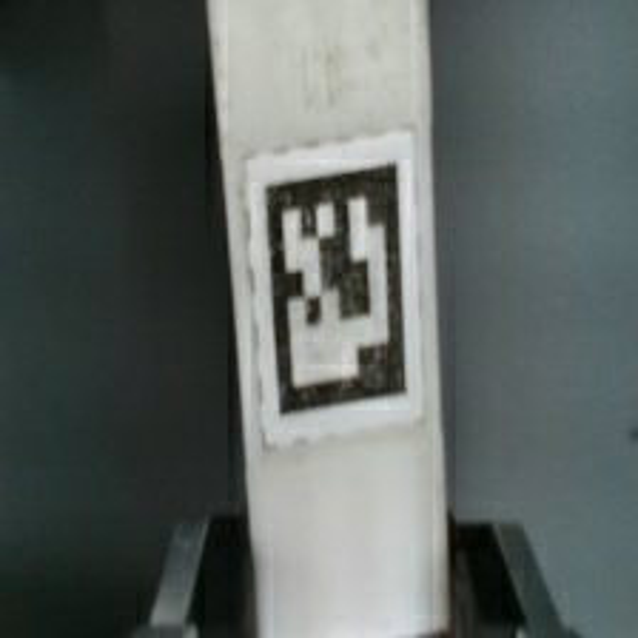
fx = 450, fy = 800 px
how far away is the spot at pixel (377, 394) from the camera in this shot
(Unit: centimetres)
7.5 centimeters
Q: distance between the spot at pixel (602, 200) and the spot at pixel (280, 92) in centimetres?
10.2 centimeters
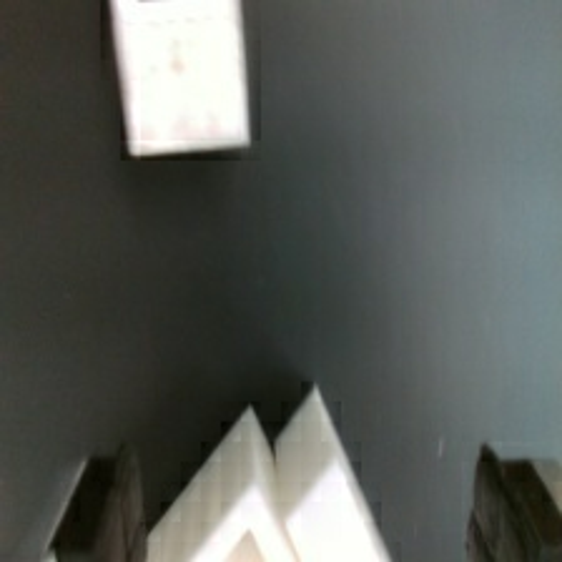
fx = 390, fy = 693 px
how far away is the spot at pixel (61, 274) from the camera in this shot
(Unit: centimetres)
13.2 centimeters
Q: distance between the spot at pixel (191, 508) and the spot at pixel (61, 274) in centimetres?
6.2 centimeters
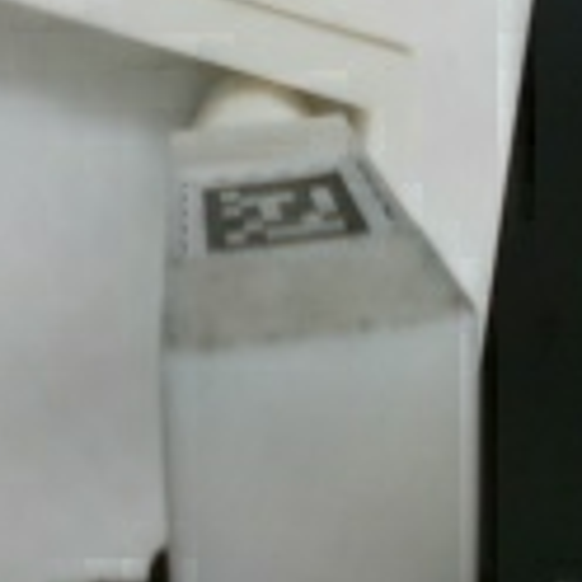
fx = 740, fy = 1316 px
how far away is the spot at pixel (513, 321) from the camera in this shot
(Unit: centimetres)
17.6 centimeters
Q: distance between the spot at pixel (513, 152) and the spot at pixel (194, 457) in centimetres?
11.9 centimeters
